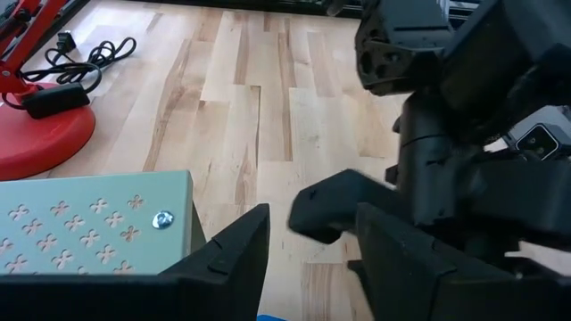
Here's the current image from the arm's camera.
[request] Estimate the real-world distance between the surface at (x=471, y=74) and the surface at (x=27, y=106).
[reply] The distance from the surface at (x=471, y=74) to the surface at (x=27, y=106) is 0.426 meters.
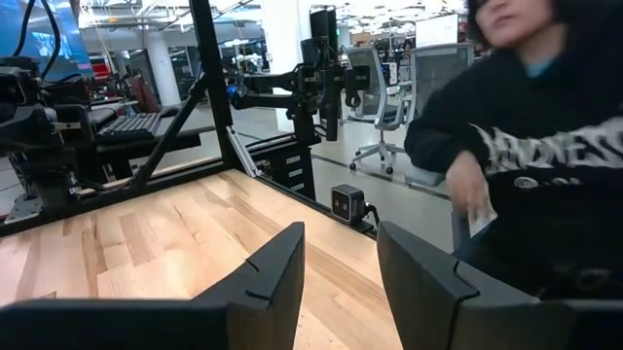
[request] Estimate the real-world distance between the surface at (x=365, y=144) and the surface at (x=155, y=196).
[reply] The distance from the surface at (x=365, y=144) to the surface at (x=155, y=196) is 3.427 meters.
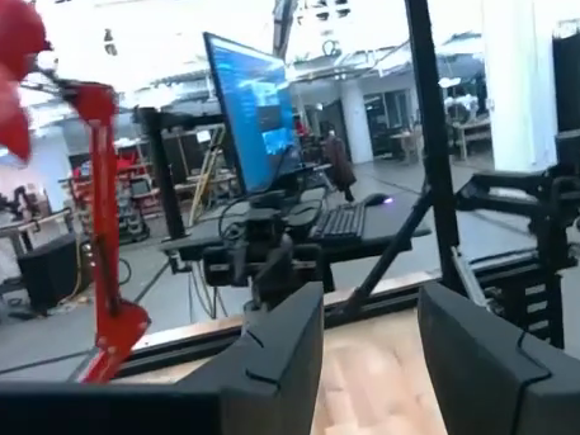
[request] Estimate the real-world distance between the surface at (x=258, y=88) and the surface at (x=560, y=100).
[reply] The distance from the surface at (x=258, y=88) to the surface at (x=560, y=100) is 4.242 meters.
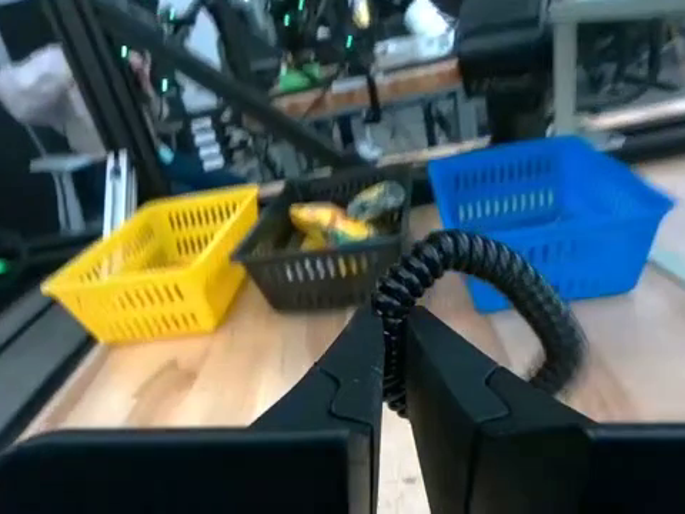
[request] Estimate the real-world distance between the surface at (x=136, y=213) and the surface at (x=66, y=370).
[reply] The distance from the surface at (x=136, y=213) to the surface at (x=66, y=370) is 0.155 meters.
